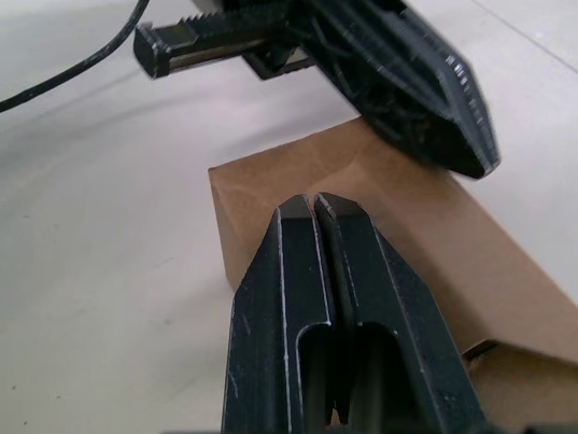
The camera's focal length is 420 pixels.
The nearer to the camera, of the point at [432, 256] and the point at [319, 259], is the point at [319, 259].
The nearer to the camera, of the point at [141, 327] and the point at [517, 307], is the point at [517, 307].
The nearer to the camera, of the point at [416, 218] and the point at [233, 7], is the point at [416, 218].
